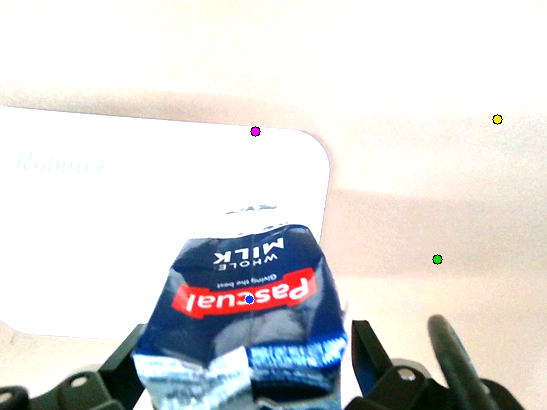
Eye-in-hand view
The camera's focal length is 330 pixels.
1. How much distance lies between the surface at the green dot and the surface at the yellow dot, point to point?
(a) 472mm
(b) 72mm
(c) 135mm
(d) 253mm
(c)
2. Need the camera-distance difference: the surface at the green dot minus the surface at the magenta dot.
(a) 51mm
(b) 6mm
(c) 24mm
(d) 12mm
(a)
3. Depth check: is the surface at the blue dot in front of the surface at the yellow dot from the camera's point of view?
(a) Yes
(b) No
(a)
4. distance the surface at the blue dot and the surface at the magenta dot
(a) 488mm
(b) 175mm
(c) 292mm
(b)
